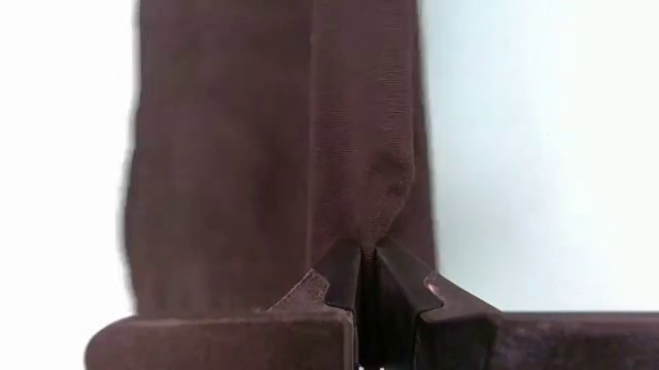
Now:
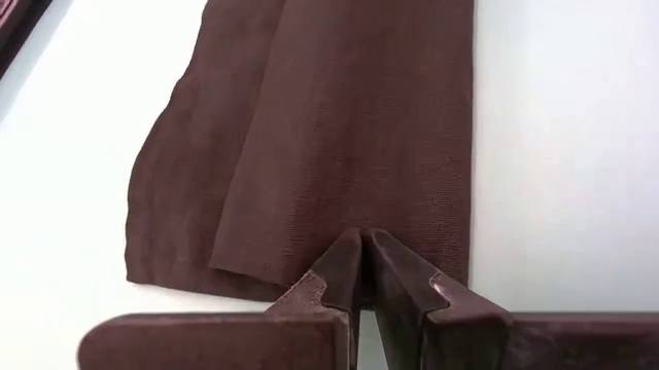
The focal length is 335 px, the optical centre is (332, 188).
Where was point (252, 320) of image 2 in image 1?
on the gripper
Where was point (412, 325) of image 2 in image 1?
on the gripper
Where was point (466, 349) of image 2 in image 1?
on the gripper
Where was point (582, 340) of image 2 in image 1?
on the gripper
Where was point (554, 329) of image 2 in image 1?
on the gripper
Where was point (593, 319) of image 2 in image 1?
on the gripper
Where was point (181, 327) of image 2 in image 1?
on the gripper
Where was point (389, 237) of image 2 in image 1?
on the gripper
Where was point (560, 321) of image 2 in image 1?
on the gripper
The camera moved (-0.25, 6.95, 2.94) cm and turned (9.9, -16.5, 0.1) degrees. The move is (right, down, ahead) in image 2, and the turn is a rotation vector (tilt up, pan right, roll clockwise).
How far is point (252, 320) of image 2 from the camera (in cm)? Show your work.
Same point in image 1: it moves with the camera, so can't triangulate
Estimated depth: about 3.5 cm
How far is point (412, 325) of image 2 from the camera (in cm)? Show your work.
Same point in image 1: it moves with the camera, so can't triangulate
Estimated depth: about 6.4 cm
